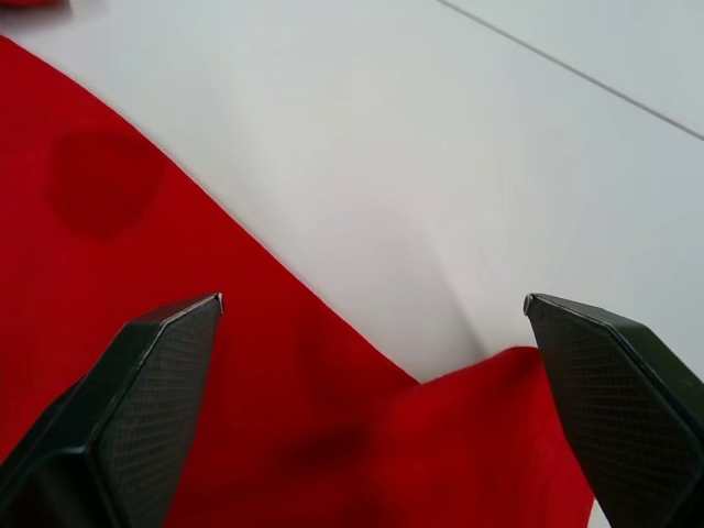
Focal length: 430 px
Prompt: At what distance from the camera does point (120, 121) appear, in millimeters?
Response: 159

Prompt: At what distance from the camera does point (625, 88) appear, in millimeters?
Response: 178

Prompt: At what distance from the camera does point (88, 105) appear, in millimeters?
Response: 160

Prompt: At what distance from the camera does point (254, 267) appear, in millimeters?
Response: 136

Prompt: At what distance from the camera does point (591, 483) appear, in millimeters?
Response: 74

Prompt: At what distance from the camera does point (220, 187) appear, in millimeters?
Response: 157

